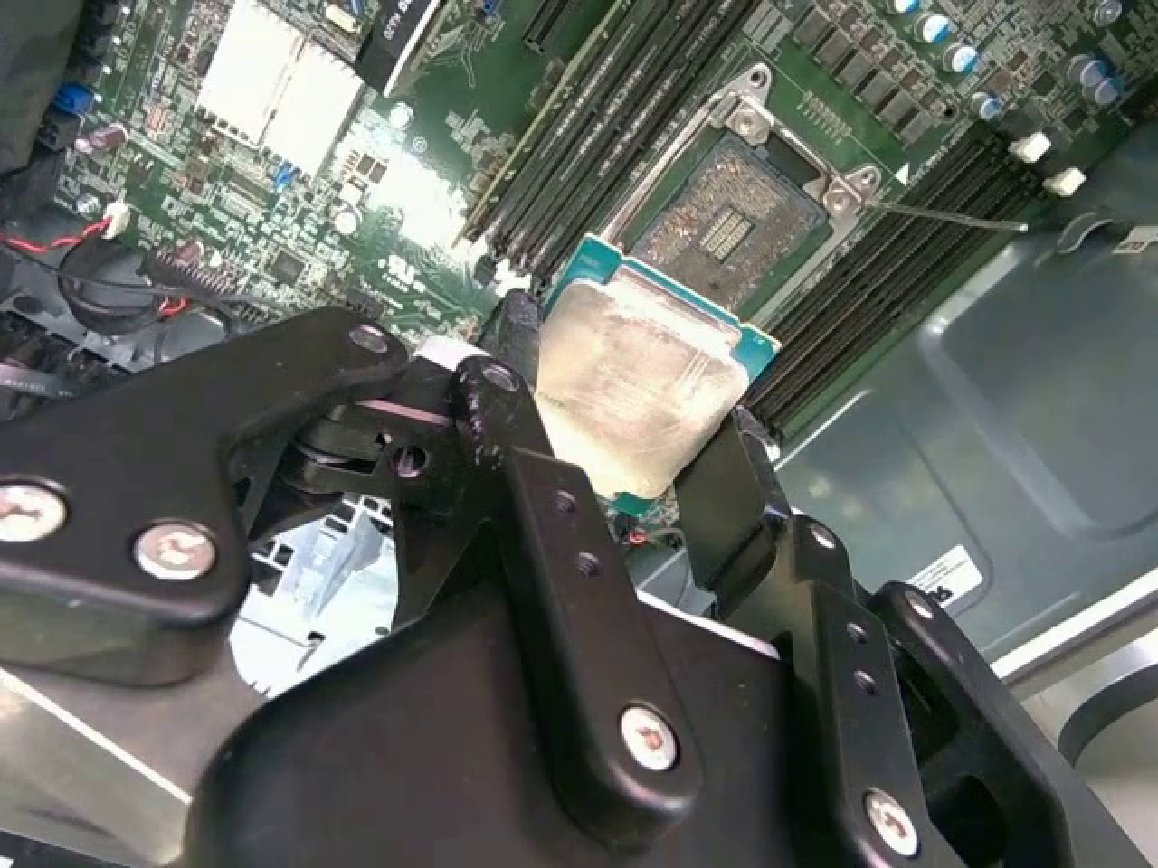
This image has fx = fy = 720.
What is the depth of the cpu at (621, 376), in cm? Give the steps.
Physical size ≈ 4.2 cm
Endpoints: (542, 329), (714, 433)
Apparent size = √((714 - 542)² + (433 - 329)²) = 201 px
Depth = focal length × physical size / apparent size = 720 × 4.2 / 201 = 15.0 cm
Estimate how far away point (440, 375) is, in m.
0.117
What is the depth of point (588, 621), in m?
0.070
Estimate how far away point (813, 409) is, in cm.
31.8
